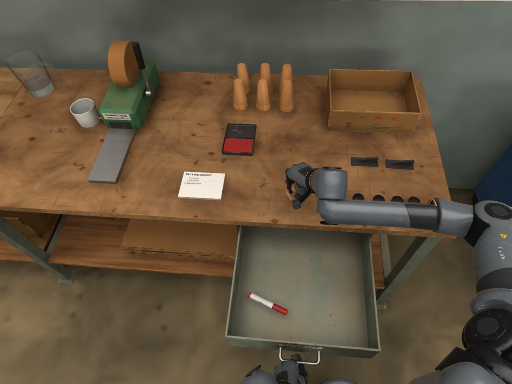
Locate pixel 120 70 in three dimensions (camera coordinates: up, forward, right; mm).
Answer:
(427, 1253, -477)

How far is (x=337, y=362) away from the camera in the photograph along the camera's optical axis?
5.290 feet

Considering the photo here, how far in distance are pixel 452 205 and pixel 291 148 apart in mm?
595

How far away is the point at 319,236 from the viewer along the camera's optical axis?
1.26m

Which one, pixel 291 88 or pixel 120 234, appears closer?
pixel 291 88

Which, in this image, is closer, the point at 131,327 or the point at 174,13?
the point at 174,13

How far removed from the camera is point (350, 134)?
4.186ft

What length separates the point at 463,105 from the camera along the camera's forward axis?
1583mm

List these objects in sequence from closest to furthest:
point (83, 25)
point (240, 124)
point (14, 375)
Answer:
point (240, 124) → point (83, 25) → point (14, 375)

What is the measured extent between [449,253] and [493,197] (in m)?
0.36

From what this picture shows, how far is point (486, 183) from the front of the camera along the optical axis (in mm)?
1876

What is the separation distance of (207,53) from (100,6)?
0.43m

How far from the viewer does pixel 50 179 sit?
1.22 m

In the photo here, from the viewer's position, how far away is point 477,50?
4.458 ft

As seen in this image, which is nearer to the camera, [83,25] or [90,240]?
[83,25]

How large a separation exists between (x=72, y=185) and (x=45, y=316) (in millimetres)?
971

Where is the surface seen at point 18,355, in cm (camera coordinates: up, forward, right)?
(-77.5, 168.9, -112.6)

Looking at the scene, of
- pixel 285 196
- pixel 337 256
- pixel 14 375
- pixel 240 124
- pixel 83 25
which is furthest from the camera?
pixel 14 375

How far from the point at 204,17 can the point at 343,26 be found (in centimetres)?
52.4

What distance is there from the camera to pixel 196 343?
1684mm

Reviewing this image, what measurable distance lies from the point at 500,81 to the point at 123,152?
4.979ft

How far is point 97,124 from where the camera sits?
136.0 cm

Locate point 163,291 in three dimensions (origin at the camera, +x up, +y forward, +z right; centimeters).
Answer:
(-51.1, 182.9, -47.5)
